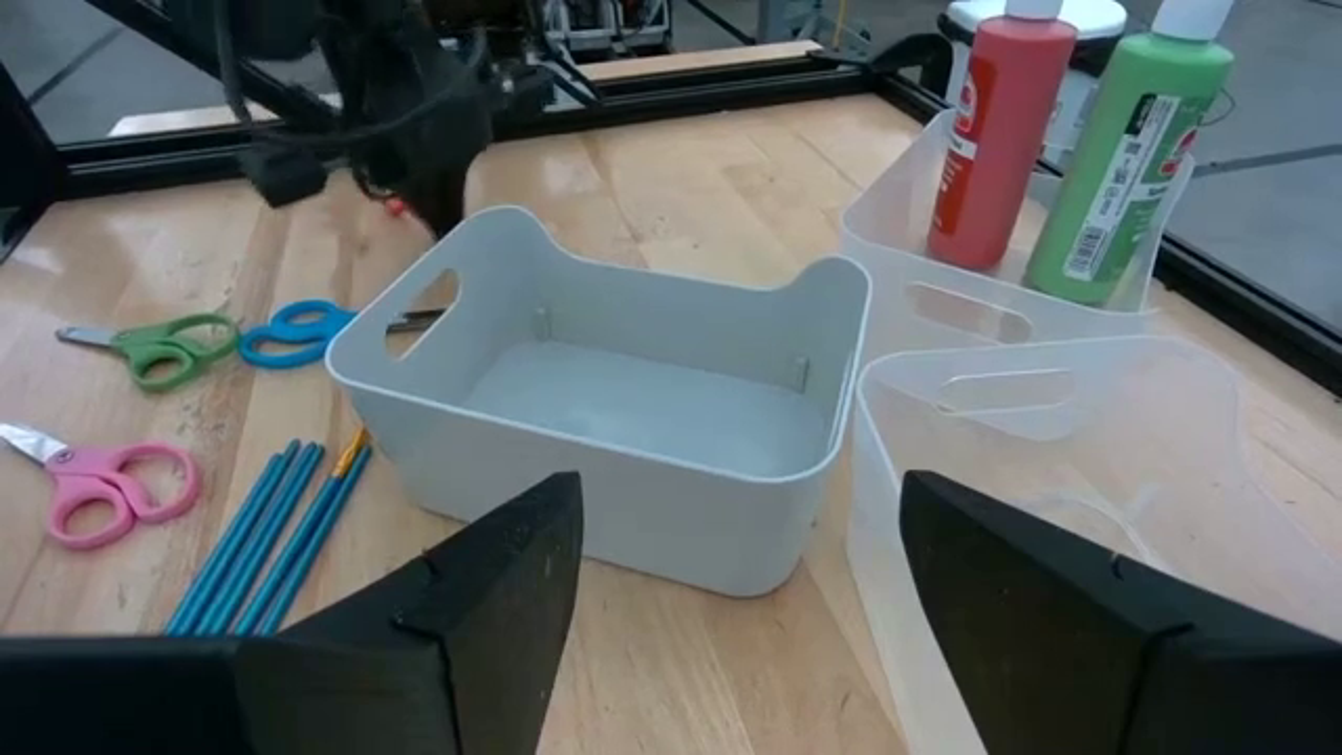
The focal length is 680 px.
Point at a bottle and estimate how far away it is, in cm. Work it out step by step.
Pixel: (1162, 80)
Edge pixels: (1089, 122), (1179, 167)
Size in pixels = sqrt((1179 - 1089)**2 + (167 - 122)**2) = 101 px
Physical size ~ 4.9 cm
Distance from the camera = focal length * physical size / size in pixels = 680 * 4.9 / 101 = 33.0 cm
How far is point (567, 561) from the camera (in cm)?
9.4
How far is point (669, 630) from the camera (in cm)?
25.5
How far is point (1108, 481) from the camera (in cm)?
30.4
